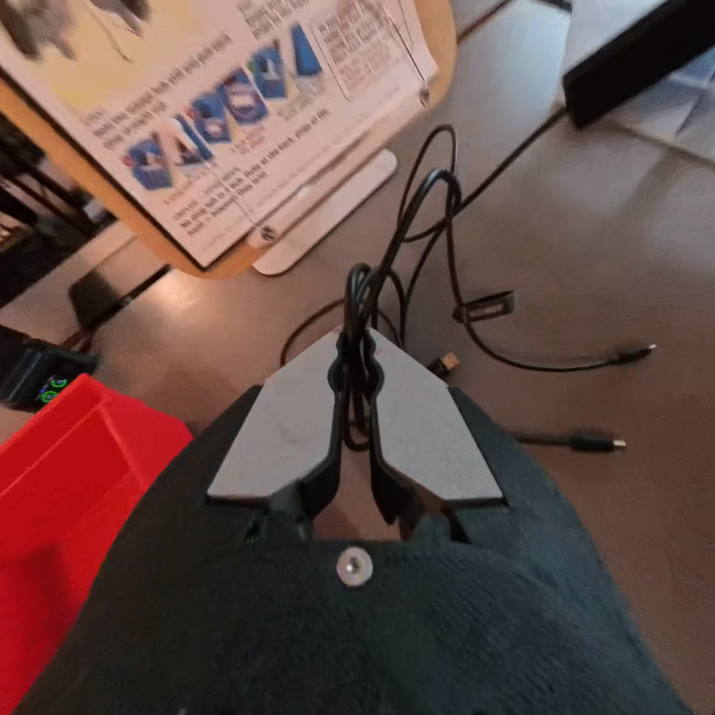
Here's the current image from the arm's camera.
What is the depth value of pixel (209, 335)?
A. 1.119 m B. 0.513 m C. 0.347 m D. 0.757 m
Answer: C
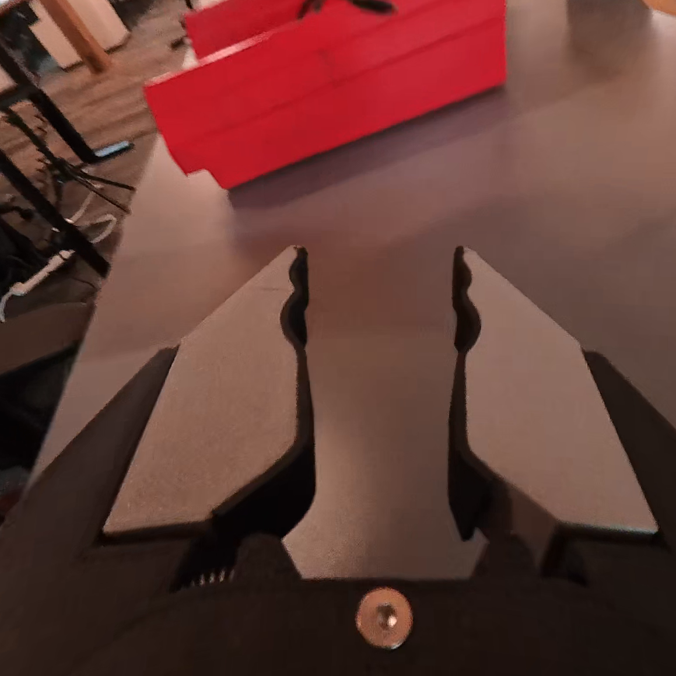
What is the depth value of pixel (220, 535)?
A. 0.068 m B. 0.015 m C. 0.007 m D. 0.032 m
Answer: A
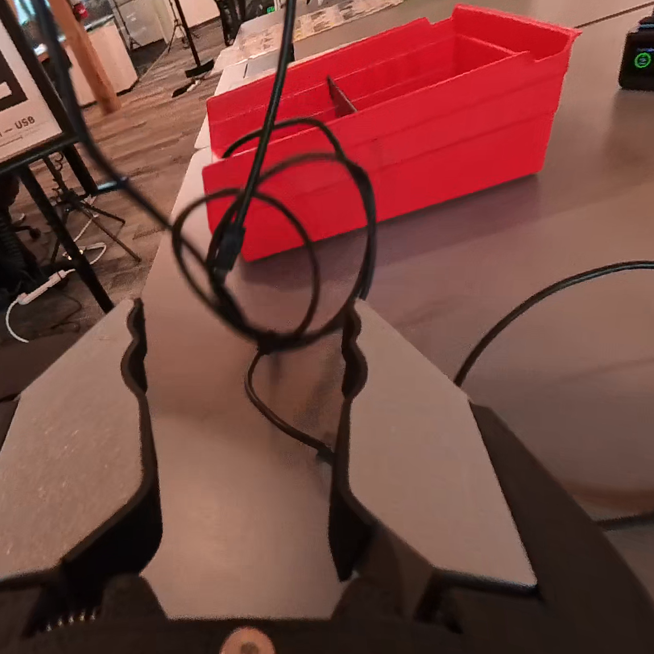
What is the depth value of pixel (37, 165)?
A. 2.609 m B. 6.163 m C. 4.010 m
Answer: C
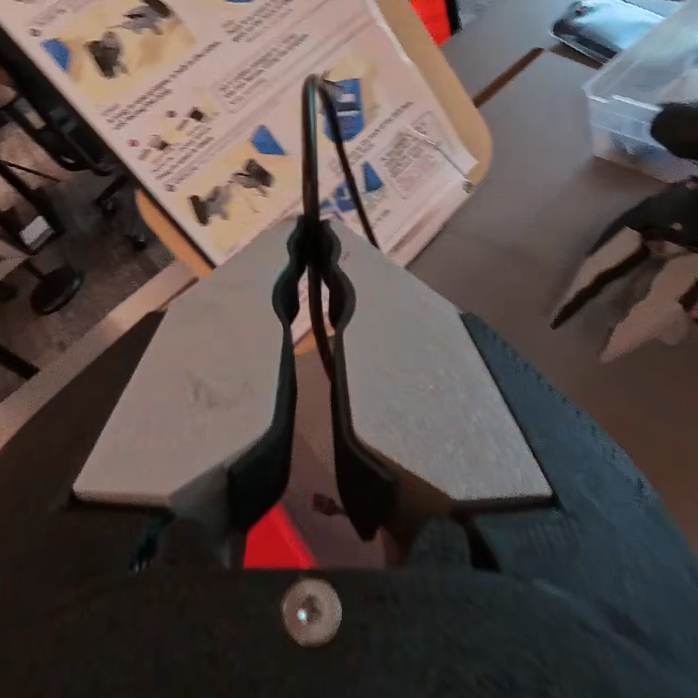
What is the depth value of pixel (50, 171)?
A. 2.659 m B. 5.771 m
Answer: A
